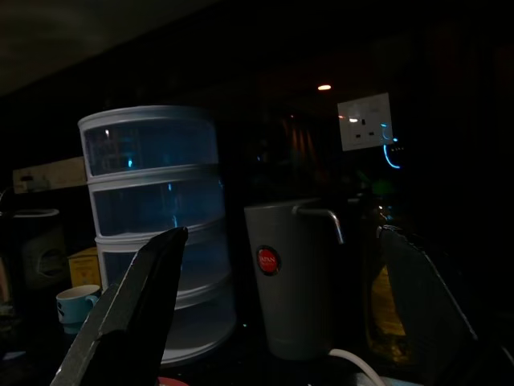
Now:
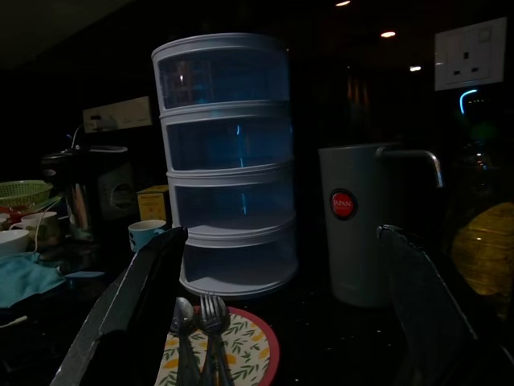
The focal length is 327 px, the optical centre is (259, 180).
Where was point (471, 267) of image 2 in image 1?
[386, 311]
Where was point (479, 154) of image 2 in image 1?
[380, 207]
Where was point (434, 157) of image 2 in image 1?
[334, 216]
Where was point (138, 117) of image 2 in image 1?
[73, 177]
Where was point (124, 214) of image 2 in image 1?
[52, 281]
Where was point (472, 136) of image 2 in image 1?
[373, 192]
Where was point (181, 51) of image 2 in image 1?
[107, 122]
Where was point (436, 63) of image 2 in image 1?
[341, 128]
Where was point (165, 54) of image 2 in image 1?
[91, 124]
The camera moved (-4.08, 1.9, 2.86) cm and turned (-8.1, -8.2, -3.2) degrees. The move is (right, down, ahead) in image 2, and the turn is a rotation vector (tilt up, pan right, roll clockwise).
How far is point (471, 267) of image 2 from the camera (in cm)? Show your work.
Same point in image 1: (386, 311)
Lens distortion: small
Corrected for the turn = (386, 311) rotated by (8.1, 8.2, 3.2) degrees = (429, 275)
Parallax in x = 429 − 471 = -42 px
Pixels from centre = 429 − 259 = 170 px
Depth = (focal length × move right − pixels from centre × move ahead) / parallax = (327 × (-4.08) − 170 × 2.86) / (-42) = (-1334.16 − 486.2) / (-42) = -1820.36 / (-42) = 43.3 cm
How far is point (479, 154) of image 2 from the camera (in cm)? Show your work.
Same point in image 1: (380, 207)
Lens distortion: small
Corrected for the turn = (380, 207) rotated by (8.1, 8.2, 3.2) degrees = (436, 169)
Parallax in x = 436 − 479 = -43 px
Pixels from centre = 436 − 259 = 177 px
Depth = (focal length × move right − pixels from centre × move ahead) / parallax = (327 × (-4.08) − 177 × 2.86) / (-43) = (-1334.16 − 506.22) / (-43) = -1840.38 / (-43) = 42.8 cm
